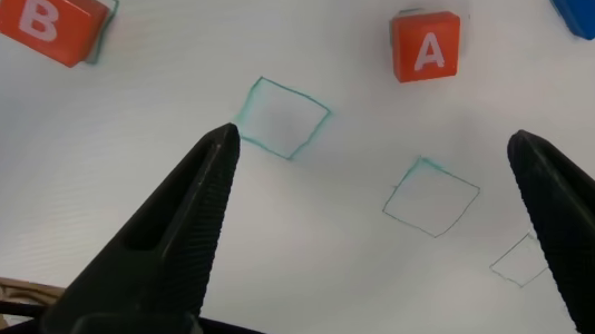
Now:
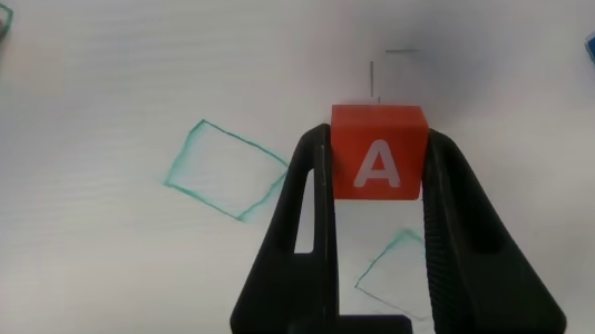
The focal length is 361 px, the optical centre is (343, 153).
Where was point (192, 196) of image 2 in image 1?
[252, 143]
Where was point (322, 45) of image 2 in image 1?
[353, 9]
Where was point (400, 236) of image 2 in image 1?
[418, 161]
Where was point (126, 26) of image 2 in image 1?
[204, 5]
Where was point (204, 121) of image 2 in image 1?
[262, 78]
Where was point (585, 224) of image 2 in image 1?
[559, 141]
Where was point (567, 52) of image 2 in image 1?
[534, 2]
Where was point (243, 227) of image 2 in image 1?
[292, 166]
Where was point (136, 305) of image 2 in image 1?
hidden
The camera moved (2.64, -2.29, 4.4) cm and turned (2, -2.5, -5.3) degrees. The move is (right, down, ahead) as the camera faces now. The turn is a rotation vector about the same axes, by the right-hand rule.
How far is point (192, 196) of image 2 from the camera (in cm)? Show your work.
Same point in image 1: (252, 143)
Lens distortion: small
Corrected for the turn = (252, 143) rotated by (-2, 2.5, 5.3) degrees = (269, 148)
Disparity in x = 269 - 192 = 77 px
Pixels from centre = 269 - 343 = -74 px
Depth = (focal length × move right - pixels from centre × move ahead) / disparity = (361 × 2.64 - (-74) × 4.4) / 77 = (953.04 - (-325.6)) / 77 = 1278.64 / 77 = 16.6 cm
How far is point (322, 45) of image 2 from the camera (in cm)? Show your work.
Same point in image 1: (353, 9)
Lens distortion: small
Corrected for the turn = (353, 9) rotated by (-2, 2.5, 5.3) degrees = (381, 25)
Disparity in x = 381 - 322 = 59 px
Pixels from centre = 381 - 343 = 38 px
Depth = (focal length × move right - pixels from centre × move ahead) / disparity = (361 × 2.64 - 38 × 4.4) / 59 = (953.04 - 167.2) / 59 = 785.84 / 59 = 13.3 cm
